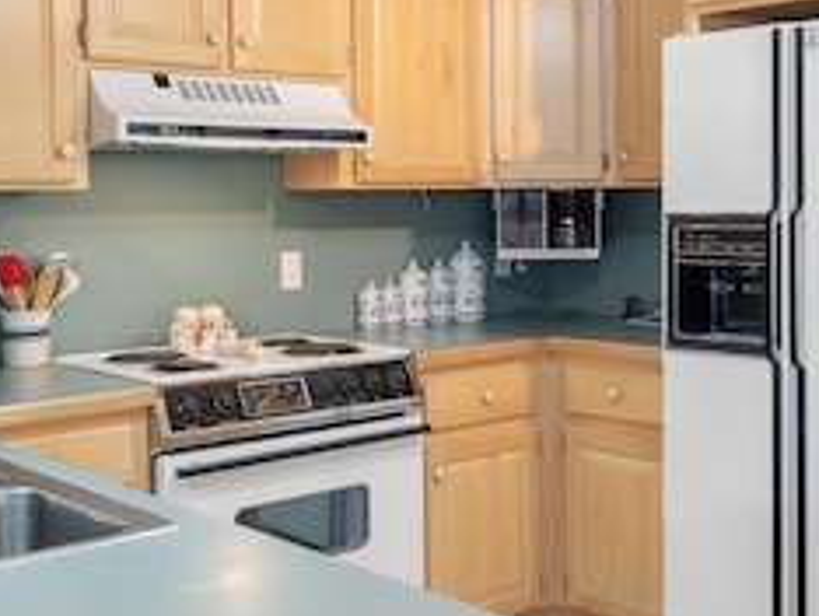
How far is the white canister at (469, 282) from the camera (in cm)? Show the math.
Edges: (465, 241), (470, 324)
True span ≈ 29.0 cm
Span in the image = √((470 − 465)² + (324 − 241)²) = 83 px
Focal length ≈ 1240 px
Depth = focal length × true span ÷ span in the image = 1240 × 29.0 ÷ 83 = 433.3 cm
